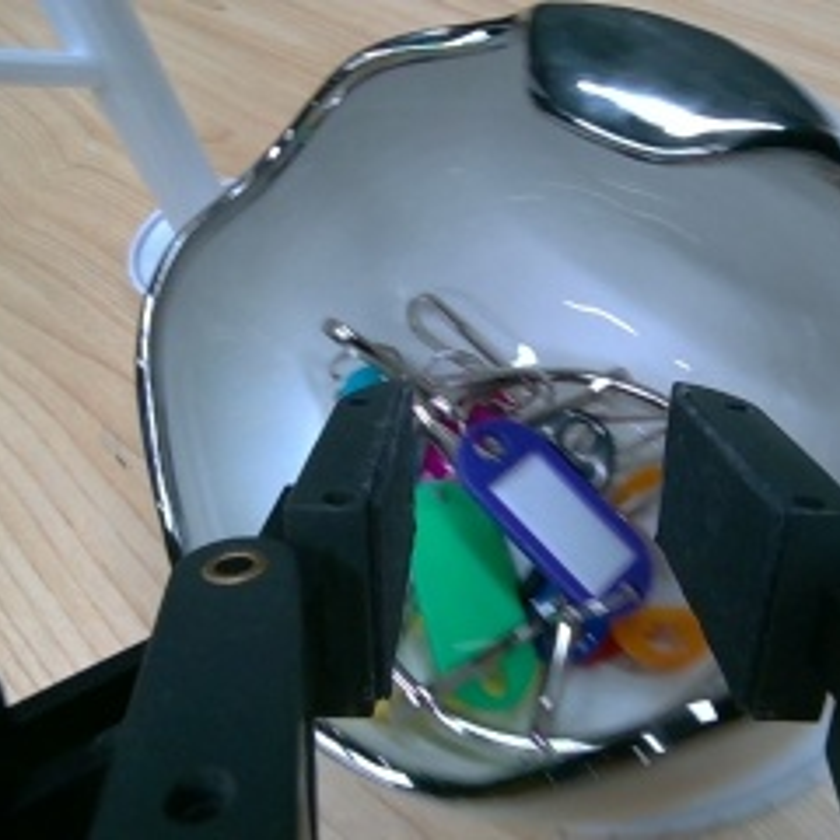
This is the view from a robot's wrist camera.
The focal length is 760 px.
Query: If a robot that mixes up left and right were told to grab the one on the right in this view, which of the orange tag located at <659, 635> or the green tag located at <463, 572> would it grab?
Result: the green tag
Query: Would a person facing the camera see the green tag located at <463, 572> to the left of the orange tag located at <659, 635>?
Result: no
